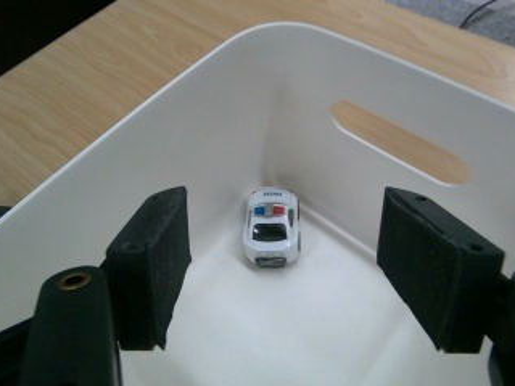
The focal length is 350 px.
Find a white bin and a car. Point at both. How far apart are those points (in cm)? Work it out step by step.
White bin: pixel (308, 325), depth ≈ 24.3 cm
Car: pixel (272, 245), depth ≈ 24.5 cm
Difference across the image ≈ 6.1 cm
Depth difference = 24.5 - 24.3 = 0.2 cm
Total distance = √(difference across the image² + depth difference²) = √(6.1² + 0.2²) = 6.1 cm
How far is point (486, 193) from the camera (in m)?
0.175
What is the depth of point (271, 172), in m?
0.287
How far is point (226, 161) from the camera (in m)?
0.239
